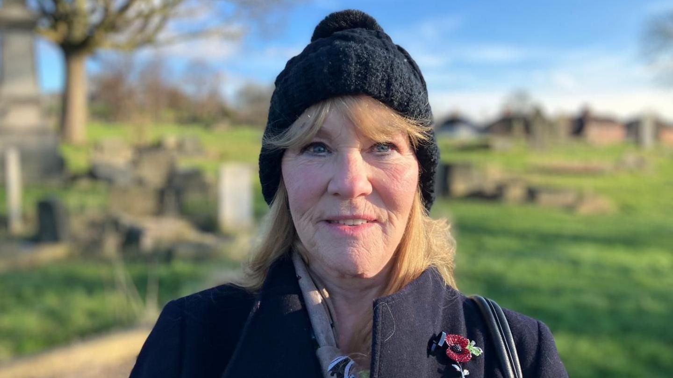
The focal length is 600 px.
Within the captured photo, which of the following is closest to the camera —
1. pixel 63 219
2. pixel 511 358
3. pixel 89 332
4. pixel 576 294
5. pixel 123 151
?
pixel 511 358

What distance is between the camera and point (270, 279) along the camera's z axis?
6.49ft

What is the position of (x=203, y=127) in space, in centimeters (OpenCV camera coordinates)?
(-906, -419, 4056)

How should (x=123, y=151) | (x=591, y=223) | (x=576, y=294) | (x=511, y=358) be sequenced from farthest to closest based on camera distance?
(x=123, y=151) → (x=591, y=223) → (x=576, y=294) → (x=511, y=358)

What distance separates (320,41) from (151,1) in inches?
319

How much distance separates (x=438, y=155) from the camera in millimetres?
2139

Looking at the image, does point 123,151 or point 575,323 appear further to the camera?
point 123,151

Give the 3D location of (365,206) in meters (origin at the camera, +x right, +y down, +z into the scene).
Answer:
(0.09, 0.05, 1.88)

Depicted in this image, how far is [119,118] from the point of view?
116ft

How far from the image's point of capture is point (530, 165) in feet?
74.3

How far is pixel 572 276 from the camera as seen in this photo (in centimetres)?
755

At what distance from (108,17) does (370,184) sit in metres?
13.7

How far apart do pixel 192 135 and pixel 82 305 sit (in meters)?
22.8

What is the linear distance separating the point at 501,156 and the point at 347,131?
2497 centimetres

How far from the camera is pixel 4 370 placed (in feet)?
13.7

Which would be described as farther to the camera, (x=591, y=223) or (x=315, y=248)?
(x=591, y=223)

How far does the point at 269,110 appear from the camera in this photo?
2062mm

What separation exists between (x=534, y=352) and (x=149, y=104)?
3241 cm

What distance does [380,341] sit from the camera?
1.78 metres

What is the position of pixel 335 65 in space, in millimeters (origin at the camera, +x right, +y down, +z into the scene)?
(-2, -372, 1793)

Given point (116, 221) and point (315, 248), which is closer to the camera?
point (315, 248)

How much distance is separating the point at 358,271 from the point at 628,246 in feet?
30.6

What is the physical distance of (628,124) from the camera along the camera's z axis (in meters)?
69.9
